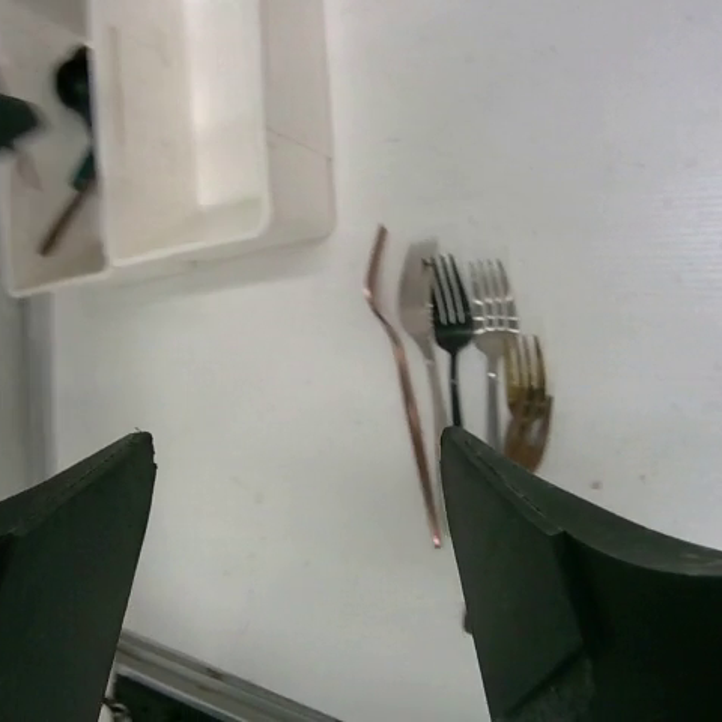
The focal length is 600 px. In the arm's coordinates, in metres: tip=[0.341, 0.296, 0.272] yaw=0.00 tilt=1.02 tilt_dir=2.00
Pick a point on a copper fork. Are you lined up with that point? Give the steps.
Copper fork: at (527, 384)
Going straight down, the gripper lands at: (539, 399)
Error right in the picture: about -0.007 m
Error up in the picture: about 0.009 m
Picture right, in the arm's axes = (cos(yaw), sin(yaw)) = (cos(0.00), sin(0.00)) = (1.000, 0.000)
Picture up, in the arm's axes = (-sin(yaw), cos(yaw)) = (0.000, 1.000)
Move = error right * picture right + error up * picture up = -0.007 * (1.000, 0.000) + 0.009 * (0.000, 1.000) = (-0.007, 0.009) m
Goal = tip + move = (0.341, 0.296) + (-0.007, 0.009) = (0.334, 0.305) m
Distance to move = sqrt((-0.007)^2 + 0.009^2) = 0.011 m
Lined up (within 0.02 m)? 0.011 < 0.02, so yes
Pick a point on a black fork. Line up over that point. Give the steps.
Black fork: at (453, 319)
Going straight down, the gripper lands at: (539, 399)
Error right in the picture: about -0.050 m
Error up in the picture: about 0.049 m
Picture right, in the arm's axes = (cos(yaw), sin(yaw)) = (cos(0.00), sin(0.00)) = (1.000, 0.000)
Picture up, in the arm's axes = (-sin(yaw), cos(yaw)) = (0.000, 1.000)
Move = error right * picture right + error up * picture up = -0.050 * (1.000, 0.000) + 0.049 * (0.000, 1.000) = (-0.050, 0.049) m
Goal = tip + move = (0.341, 0.296) + (-0.050, 0.049) = (0.291, 0.345) m
Distance to move = sqrt((-0.050)^2 + 0.049^2) = 0.070 m
Lined up to begin with (within 0.02 m)? 0.070 >= 0.02, so no
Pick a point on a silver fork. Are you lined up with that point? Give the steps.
Silver fork: at (492, 301)
Going straight down, the gripper lands at: (539, 399)
Error right in the picture: about -0.025 m
Error up in the picture: about 0.059 m
Picture right, in the arm's axes = (cos(yaw), sin(yaw)) = (cos(0.00), sin(0.00)) = (1.000, 0.000)
Picture up, in the arm's axes = (-sin(yaw), cos(yaw)) = (0.000, 1.000)
Move = error right * picture right + error up * picture up = -0.025 * (1.000, 0.000) + 0.059 * (0.000, 1.000) = (-0.025, 0.059) m
Goal = tip + move = (0.341, 0.296) + (-0.025, 0.059) = (0.316, 0.355) m
Distance to move = sqrt((-0.025)^2 + 0.059^2) = 0.064 m
Lined up (within 0.02 m)? 0.064 >= 0.02, so no
